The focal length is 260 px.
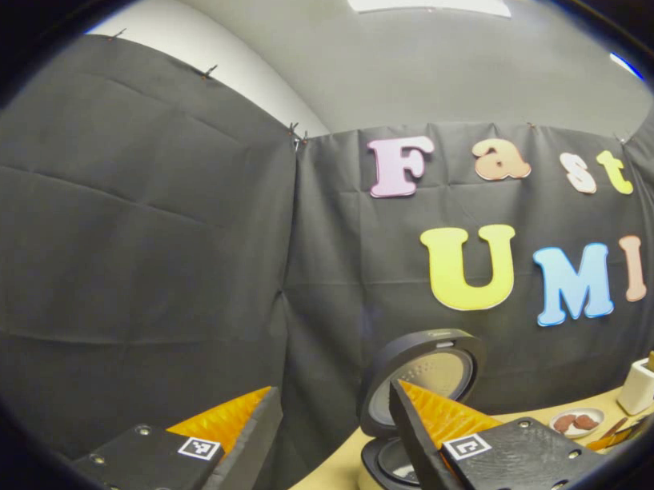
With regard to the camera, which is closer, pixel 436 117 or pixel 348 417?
pixel 348 417

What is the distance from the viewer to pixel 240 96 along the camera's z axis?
1003 millimetres

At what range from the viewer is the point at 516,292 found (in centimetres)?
70.0

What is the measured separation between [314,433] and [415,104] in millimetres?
3253

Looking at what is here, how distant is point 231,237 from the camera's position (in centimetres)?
86.6

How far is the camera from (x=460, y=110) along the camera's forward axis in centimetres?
218.1

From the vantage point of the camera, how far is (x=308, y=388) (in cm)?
86.7

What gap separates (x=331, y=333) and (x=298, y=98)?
2.821 m

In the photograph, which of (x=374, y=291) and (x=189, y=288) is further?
(x=374, y=291)

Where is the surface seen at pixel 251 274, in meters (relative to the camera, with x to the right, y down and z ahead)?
(-0.281, 0.123, 0.915)

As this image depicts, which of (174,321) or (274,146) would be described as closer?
(174,321)

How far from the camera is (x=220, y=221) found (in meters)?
0.832

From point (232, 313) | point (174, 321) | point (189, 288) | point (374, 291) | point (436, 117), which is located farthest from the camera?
point (436, 117)

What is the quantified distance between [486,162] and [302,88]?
93.85 inches

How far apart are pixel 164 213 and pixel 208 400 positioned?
0.654m

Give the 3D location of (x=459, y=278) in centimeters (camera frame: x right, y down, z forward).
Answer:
(45.7, 12.7, 79.4)

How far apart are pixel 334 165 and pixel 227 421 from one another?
4.097 feet

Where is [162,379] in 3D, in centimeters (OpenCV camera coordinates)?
(-45.1, 40.1, 49.1)

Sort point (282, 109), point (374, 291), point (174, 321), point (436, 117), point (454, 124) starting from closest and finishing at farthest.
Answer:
1. point (174, 321)
2. point (374, 291)
3. point (454, 124)
4. point (282, 109)
5. point (436, 117)

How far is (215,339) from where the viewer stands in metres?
0.702

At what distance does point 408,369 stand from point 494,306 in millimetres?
542

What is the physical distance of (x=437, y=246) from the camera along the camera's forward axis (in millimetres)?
871

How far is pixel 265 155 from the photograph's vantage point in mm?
1125
